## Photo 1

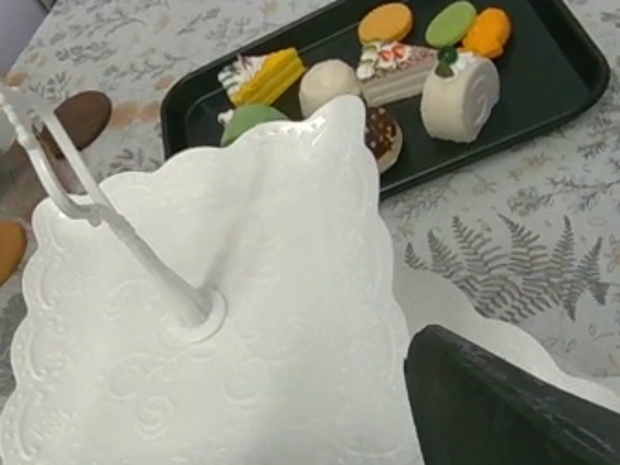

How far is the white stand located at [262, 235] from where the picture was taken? 28.8 centimetres.
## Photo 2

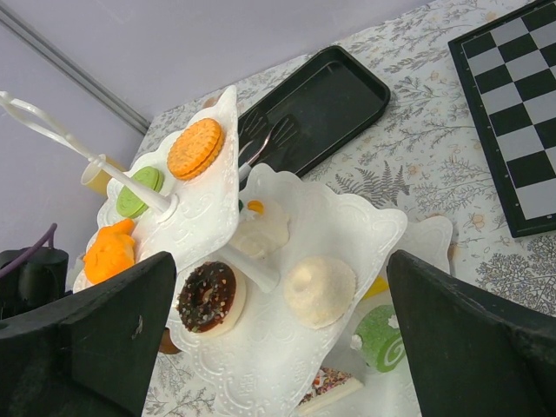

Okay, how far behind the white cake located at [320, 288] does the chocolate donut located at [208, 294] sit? 7.9 centimetres.
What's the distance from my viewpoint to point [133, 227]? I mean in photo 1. 31.8 centimetres.
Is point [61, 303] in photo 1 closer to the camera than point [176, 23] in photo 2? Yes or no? Yes.
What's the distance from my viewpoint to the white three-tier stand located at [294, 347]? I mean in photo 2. 28.7 centimetres.
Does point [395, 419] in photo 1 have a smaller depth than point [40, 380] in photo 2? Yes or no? No.
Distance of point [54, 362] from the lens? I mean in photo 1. 29.0 centimetres.
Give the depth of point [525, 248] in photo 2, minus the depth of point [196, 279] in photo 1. 5.7 centimetres.
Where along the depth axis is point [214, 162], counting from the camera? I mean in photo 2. 25.3 centimetres.
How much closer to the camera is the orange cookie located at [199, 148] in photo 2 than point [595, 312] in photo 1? 25.6 centimetres.
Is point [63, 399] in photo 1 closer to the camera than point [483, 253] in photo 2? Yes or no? Yes.
